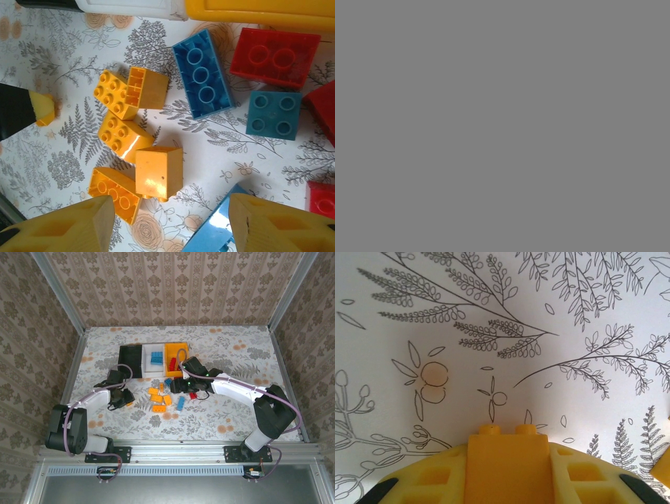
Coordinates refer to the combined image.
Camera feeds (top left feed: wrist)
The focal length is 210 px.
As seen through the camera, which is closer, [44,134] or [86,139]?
[86,139]

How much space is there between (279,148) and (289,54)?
0.221ft

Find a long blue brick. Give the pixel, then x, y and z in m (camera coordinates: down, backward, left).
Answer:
(209, 234), at (0.079, -0.148, -0.030)

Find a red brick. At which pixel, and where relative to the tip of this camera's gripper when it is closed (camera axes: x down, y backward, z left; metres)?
[275,55], offset (-0.082, -0.041, -0.069)

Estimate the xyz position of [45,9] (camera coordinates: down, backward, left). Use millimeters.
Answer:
(-163, -283, 173)

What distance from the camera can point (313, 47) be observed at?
12.4cm

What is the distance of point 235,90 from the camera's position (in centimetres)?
16.7

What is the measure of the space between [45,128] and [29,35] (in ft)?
0.468

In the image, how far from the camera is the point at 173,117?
0.195 m

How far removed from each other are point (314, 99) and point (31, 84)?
1.138 feet

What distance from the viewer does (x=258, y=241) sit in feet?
0.217

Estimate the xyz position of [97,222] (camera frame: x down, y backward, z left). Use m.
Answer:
(0.035, -0.074, 0.026)

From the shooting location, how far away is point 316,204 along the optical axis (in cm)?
12.5

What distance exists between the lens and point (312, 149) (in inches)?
5.67

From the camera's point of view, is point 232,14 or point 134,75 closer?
point 232,14

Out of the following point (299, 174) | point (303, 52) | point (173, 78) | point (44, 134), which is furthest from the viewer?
point (44, 134)

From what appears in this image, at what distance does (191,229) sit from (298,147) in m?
0.117

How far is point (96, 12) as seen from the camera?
199 millimetres

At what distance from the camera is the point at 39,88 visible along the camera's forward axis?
0.295 meters
